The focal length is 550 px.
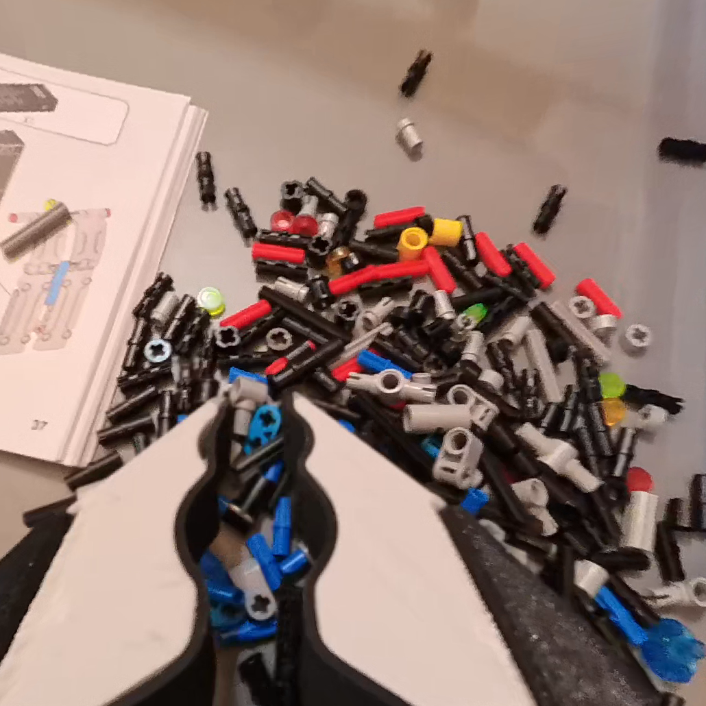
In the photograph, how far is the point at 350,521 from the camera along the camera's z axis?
0.090 metres

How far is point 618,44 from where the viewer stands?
241mm

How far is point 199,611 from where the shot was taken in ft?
0.222

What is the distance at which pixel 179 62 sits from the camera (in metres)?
0.204

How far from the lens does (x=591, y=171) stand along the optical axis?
0.215 metres

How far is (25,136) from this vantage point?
17.7cm

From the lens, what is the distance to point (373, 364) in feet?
0.528
